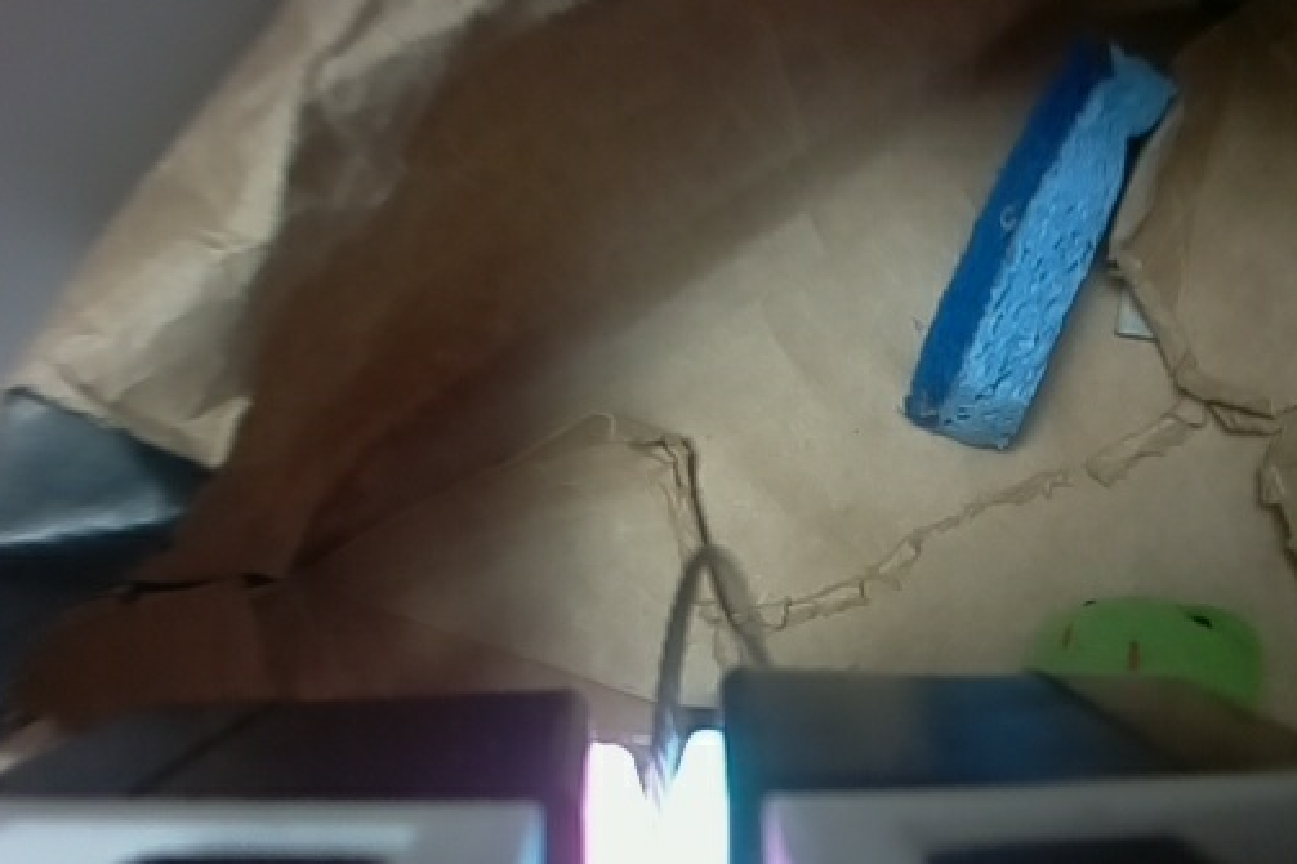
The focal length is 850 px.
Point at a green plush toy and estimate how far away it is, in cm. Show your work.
Pixel: (1148, 648)
Endpoints: (1054, 626), (1262, 662)
Apparent size = √((1262 - 1054)² + (662 - 626)²) = 211 px
Actual size ≈ 4.0 cm
Distance from the camera = focal length × actual size / apparent size = 850 × 4.0 / 211 = 16.1 cm
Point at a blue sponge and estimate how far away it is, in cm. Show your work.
Pixel: (1040, 243)
Endpoints: (947, 438), (1124, 51)
Apparent size = √((1124 - 947)² + (438 - 51)²) = 426 px
Actual size ≈ 7.5 cm
Distance from the camera = focal length × actual size / apparent size = 850 × 7.5 / 426 = 15.0 cm
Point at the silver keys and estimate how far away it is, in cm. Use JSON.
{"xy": [671, 664], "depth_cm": 17.8}
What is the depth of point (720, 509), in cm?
18.2
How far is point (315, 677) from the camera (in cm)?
19.8
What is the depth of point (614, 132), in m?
0.162
